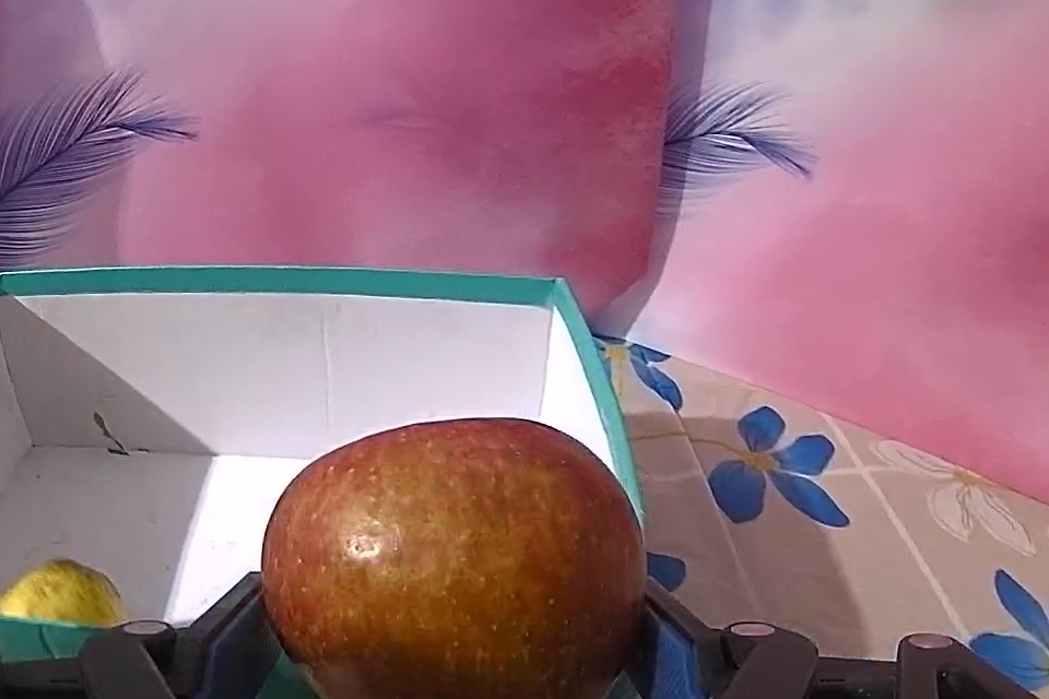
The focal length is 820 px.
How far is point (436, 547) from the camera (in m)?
0.10
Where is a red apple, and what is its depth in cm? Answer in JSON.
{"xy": [456, 576], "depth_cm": 10.4}
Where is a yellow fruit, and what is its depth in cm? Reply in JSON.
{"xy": [61, 591], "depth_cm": 26.2}
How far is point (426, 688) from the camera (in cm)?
10.6
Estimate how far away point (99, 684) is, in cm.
7.9
